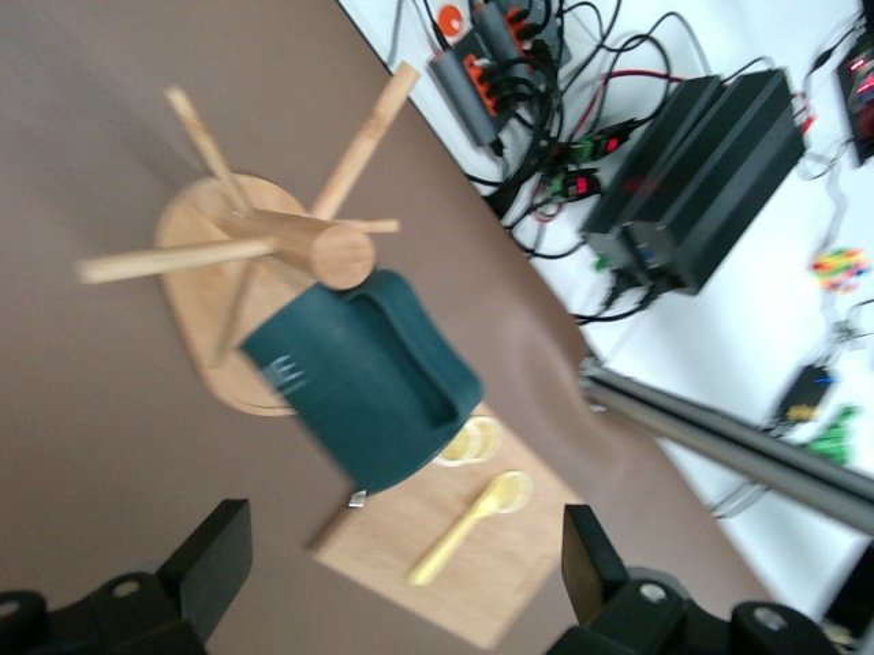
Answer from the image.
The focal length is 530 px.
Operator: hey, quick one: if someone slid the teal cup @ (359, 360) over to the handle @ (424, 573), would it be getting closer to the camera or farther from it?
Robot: farther
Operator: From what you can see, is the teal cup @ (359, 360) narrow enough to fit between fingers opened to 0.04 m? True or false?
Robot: false
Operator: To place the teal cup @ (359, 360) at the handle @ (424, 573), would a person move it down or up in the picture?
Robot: down
